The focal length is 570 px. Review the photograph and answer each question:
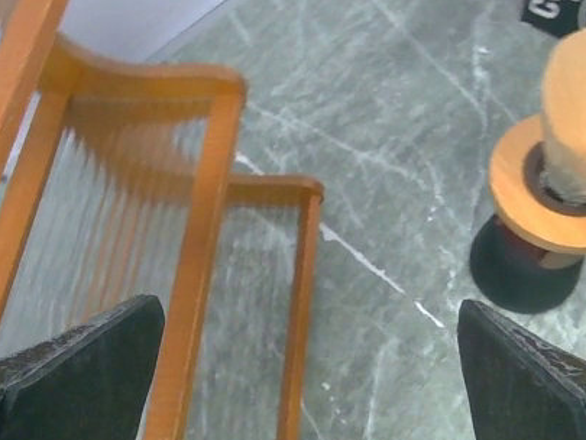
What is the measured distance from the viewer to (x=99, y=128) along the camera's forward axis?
0.418 meters

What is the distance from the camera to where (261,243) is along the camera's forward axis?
514 millimetres

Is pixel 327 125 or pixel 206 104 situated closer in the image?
pixel 206 104

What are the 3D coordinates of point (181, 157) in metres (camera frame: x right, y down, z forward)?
(-0.075, -0.043, 0.395)

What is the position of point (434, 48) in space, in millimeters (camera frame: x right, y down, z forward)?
(150, -180, 595)

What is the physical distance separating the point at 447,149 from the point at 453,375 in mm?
214

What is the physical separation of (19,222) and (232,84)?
0.161m

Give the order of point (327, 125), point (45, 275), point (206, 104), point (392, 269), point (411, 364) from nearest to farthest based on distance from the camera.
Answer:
point (45, 275), point (206, 104), point (411, 364), point (392, 269), point (327, 125)

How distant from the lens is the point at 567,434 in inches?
3.38

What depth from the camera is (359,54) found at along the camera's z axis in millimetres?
605

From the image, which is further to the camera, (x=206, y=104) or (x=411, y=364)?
(x=411, y=364)

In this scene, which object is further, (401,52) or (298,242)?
(401,52)

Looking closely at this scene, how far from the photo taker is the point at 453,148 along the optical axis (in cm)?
53.3

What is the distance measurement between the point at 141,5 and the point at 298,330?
39.9 centimetres

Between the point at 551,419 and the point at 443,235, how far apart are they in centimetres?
41.1

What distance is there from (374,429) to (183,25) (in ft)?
1.611

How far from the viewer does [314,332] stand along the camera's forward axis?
0.468 meters

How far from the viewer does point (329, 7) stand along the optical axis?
64.4 centimetres

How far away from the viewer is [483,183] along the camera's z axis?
0.511 metres

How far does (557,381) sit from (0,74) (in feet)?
0.766

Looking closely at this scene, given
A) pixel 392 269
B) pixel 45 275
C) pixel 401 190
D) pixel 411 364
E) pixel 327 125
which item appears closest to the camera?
pixel 45 275

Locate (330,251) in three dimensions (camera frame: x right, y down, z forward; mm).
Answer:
(34, 28, 501)

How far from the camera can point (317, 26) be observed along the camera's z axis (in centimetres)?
63.3
